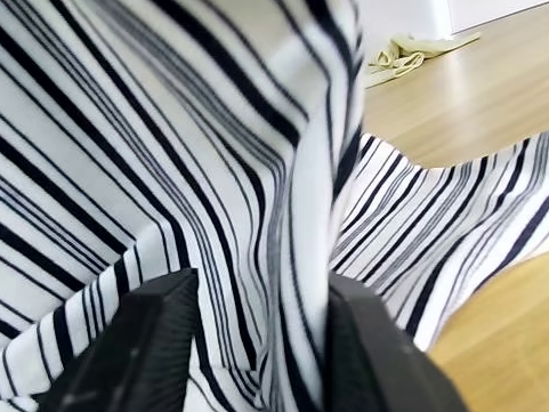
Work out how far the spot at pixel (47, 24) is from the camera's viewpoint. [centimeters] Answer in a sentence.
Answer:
The range from the camera to the spot at pixel (47, 24) is 10.3 cm.
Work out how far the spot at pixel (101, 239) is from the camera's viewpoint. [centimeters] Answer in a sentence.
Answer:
The range from the camera to the spot at pixel (101, 239) is 12.7 cm.
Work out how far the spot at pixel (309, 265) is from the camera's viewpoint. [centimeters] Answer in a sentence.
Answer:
The range from the camera to the spot at pixel (309, 265) is 7.5 cm.
